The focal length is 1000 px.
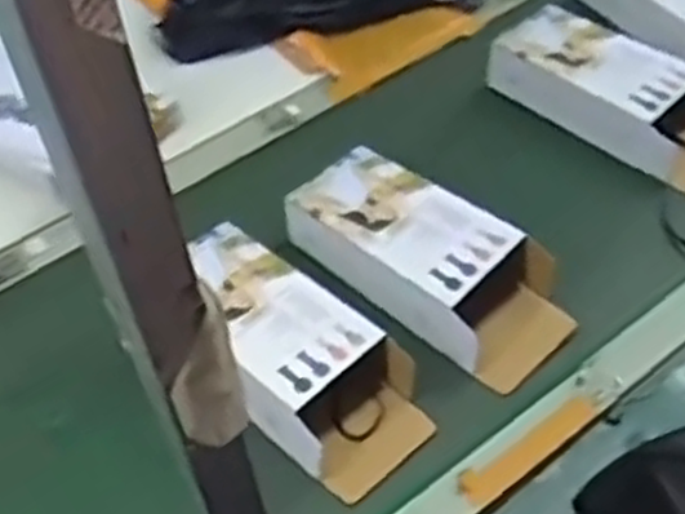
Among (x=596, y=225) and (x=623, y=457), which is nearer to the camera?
(x=623, y=457)

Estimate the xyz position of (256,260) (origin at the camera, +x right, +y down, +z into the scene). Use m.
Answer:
(-0.070, 0.003, 0.827)

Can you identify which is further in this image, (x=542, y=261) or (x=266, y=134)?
(x=266, y=134)

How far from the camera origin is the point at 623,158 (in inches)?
36.92

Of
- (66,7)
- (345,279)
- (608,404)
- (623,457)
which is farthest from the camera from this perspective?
(345,279)

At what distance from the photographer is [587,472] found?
714 mm

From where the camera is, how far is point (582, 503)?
2.275 feet

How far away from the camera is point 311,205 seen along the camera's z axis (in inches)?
34.24

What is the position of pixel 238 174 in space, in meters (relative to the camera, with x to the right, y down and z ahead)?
(-0.105, -0.082, 1.022)

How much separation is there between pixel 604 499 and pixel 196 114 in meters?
0.559

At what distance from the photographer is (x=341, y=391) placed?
0.787 metres

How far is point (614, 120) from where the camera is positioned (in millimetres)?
927

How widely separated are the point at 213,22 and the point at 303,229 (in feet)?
1.381

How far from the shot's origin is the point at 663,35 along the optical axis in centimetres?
103.8

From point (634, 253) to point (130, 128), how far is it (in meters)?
0.702

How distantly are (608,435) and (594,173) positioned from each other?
30.4cm

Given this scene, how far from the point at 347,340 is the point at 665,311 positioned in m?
0.332

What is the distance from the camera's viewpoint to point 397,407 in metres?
0.771

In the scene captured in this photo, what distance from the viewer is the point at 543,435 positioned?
0.739 meters

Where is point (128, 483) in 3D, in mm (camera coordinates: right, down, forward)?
(-149, 158, 705)

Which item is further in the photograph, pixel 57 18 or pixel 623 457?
pixel 623 457

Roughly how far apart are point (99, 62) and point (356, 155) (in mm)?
609

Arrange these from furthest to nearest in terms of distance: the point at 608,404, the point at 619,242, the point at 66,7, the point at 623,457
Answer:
the point at 619,242 > the point at 608,404 > the point at 623,457 > the point at 66,7
